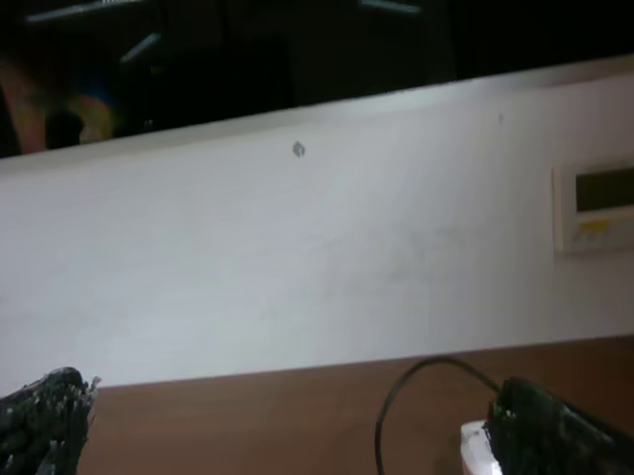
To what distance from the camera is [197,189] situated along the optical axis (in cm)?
61.6

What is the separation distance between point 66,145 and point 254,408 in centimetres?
48.1

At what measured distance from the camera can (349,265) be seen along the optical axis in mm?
634

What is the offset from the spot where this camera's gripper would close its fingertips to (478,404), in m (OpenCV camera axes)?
(0.200, 0.168, 0.433)

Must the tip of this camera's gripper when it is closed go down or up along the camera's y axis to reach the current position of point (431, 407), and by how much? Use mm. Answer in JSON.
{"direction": "down", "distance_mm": 175}

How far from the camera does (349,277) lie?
637 millimetres

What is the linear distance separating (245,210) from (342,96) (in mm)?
216

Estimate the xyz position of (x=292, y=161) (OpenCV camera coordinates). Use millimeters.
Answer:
(-35, -107, 605)

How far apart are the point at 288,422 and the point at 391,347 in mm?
204

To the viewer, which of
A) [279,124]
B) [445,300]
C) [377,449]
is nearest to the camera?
[377,449]

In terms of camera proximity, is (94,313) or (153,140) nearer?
(153,140)

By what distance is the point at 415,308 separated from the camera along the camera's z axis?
2.112 feet

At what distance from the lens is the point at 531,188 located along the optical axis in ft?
1.978

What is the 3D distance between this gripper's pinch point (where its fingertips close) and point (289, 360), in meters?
0.595

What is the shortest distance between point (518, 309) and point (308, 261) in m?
0.314

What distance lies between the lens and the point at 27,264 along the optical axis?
25.40 inches

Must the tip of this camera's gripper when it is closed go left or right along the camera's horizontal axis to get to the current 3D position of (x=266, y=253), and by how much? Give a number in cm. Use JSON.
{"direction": "left", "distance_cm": 7.1}

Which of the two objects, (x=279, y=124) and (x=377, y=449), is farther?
(x=279, y=124)

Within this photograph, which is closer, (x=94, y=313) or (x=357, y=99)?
(x=357, y=99)

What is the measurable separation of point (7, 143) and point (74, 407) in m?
0.720

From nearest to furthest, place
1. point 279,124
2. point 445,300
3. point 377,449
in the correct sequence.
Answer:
point 377,449, point 279,124, point 445,300

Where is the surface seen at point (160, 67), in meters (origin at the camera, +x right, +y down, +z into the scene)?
(-0.229, -0.248, 0.612)

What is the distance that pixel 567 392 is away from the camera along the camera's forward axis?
0.530 metres

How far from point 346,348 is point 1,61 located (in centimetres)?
67.9

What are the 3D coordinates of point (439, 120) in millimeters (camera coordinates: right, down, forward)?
(165, -159, 591)

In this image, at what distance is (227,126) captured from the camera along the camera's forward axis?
1.979 ft

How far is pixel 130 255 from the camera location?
639mm
